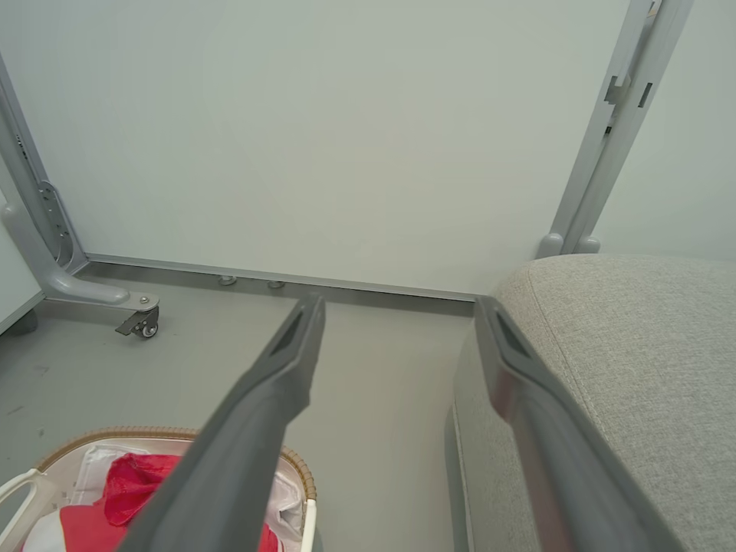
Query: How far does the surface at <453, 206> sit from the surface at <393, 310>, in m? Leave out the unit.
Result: 0.279
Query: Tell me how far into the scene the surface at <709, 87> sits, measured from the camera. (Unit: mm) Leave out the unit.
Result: 512
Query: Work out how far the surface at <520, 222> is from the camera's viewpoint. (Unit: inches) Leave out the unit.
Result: 26.4
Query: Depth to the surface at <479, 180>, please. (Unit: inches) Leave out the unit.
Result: 25.0
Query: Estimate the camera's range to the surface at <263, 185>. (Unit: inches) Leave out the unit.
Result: 26.9
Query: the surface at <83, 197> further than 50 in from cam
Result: No
